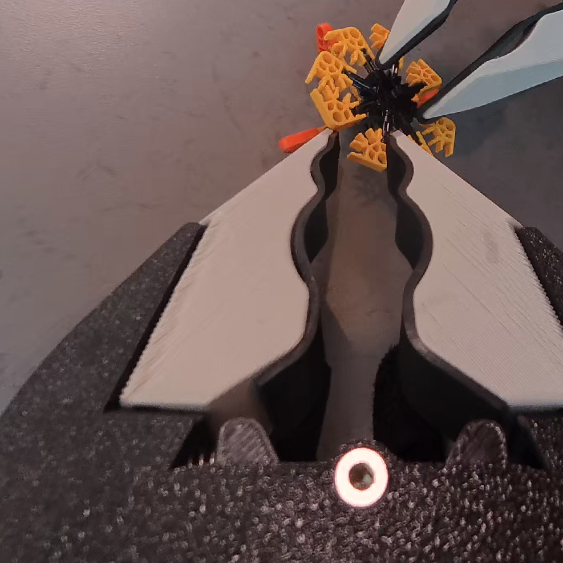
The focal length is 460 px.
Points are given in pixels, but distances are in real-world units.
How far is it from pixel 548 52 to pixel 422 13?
0.044 m

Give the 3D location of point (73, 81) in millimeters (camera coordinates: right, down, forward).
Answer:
(-63, -63, 148)

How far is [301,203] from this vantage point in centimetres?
10.3

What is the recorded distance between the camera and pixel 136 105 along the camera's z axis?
0.500 feet

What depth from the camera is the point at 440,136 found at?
0.153m

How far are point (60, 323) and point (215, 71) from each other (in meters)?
0.094

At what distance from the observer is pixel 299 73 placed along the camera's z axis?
0.172 m

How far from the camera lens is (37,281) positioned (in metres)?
0.139

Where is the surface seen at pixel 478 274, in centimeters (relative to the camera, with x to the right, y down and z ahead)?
(3.6, -0.1, 8.1)

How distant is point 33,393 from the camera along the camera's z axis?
0.078 meters

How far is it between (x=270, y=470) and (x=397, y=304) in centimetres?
11.9

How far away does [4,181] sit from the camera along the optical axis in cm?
14.0

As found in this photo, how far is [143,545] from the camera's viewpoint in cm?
5.7

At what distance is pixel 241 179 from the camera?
0.159 m

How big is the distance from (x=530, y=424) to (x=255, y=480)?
0.036 meters

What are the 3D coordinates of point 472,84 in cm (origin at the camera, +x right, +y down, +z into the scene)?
(6.4, -6.6, 13.6)
